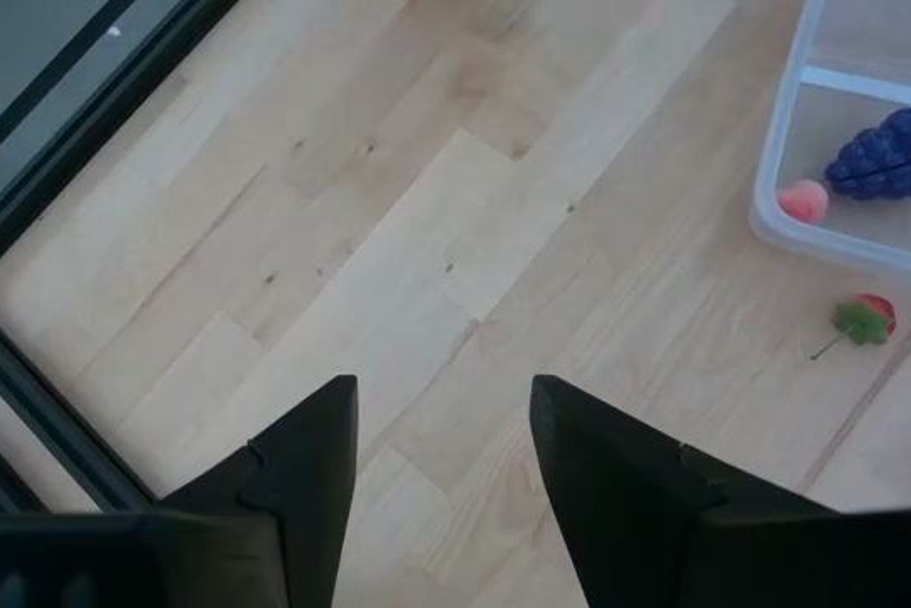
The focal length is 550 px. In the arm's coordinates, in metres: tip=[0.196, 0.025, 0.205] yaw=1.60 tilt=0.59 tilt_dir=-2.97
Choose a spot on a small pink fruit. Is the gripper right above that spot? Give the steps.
Small pink fruit: at (802, 200)
Where the gripper would land: (455, 427)
Error right in the picture ≈ 0.194 m
Error up in the picture ≈ 0.118 m
Picture right, in the arm's axes = (cos(yaw), sin(yaw)) = (cos(1.60), sin(1.60)) = (-0.029, 1.000)
Picture up, in the arm's axes = (-sin(yaw), cos(yaw)) = (-1.000, -0.029)
Move = error right · picture right + error up · picture up = 0.194 · (-0.029, 1.000) + 0.118 · (-1.000, -0.029) = (-0.124, 0.191) m
Target = tip + move = (0.196, 0.025) + (-0.124, 0.191) = (0.072, 0.216) m
Length of the move = √((-0.124)² + 0.191²) = 0.228 m
Lined up (within 0.02 m)? 0.228 ≥ 0.02, so no
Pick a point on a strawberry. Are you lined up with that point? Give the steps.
Strawberry: at (864, 318)
Where the gripper would land: (455, 427)
Error right in the picture ≈ 0.220 m
Error up in the picture ≈ 0.054 m
Picture right, in the arm's axes = (cos(yaw), sin(yaw)) = (cos(1.60), sin(1.60)) = (-0.029, 1.000)
Picture up, in the arm's axes = (-sin(yaw), cos(yaw)) = (-1.000, -0.029)
Move = error right · picture right + error up · picture up = 0.220 · (-0.029, 1.000) + 0.054 · (-1.000, -0.029) = (-0.060, 0.218) m
Target = tip + move = (0.196, 0.025) + (-0.060, 0.218) = (0.136, 0.243) m
Length of the move = √((-0.060)² + 0.218²) = 0.226 m
Lined up (within 0.02 m)? 0.226 ≥ 0.02, so no
